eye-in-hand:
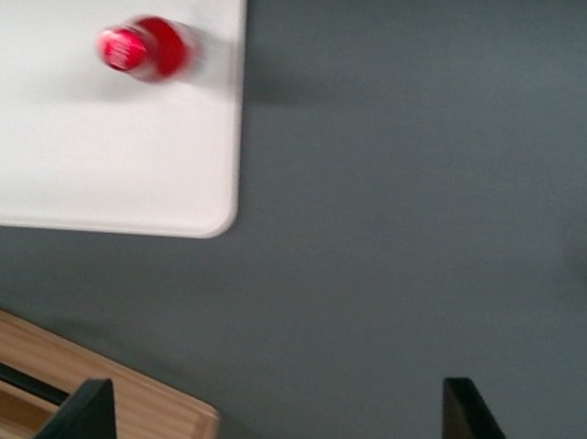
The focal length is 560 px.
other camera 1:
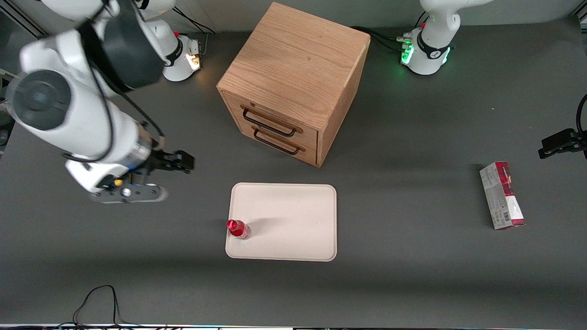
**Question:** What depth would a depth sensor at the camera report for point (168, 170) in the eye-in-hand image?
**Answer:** 55.5 cm

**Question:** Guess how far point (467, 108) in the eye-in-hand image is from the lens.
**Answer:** 54.4 cm

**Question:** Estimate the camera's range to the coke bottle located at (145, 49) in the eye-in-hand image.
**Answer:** 38.4 cm

